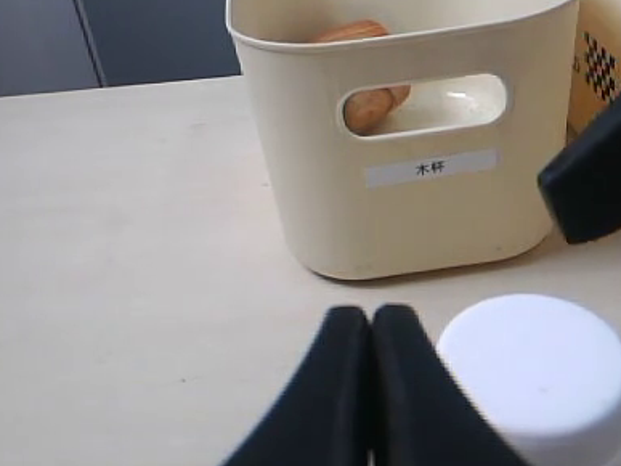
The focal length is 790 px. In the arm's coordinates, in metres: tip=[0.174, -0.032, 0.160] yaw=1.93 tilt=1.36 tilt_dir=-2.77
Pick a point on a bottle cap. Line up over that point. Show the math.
Bottle cap: pixel (541, 386)
Where the gripper would land: below the image
Gap right in the image ≈ 0.036 m
Gap up in the image ≈ 0.042 m
Image right, in the arm's axes = (cos(yaw), sin(yaw)) = (cos(1.93), sin(1.93)) = (-0.352, 0.936)
Image up, in the arm's axes = (-sin(yaw), cos(yaw)) = (-0.936, -0.352)
Move = gap right × image right + gap up × image up = 0.036 × (-0.352, 0.936) + 0.042 × (-0.936, -0.352) = (-0.052, 0.019) m
New position = tip + move = (0.174, -0.032) + (-0.052, 0.019) = (0.122, -0.013) m
Distance to move = √((-0.052)² + 0.019²) = 0.055 m
Lined up already (within 0.02 m)? 0.055 ≥ 0.02, so no
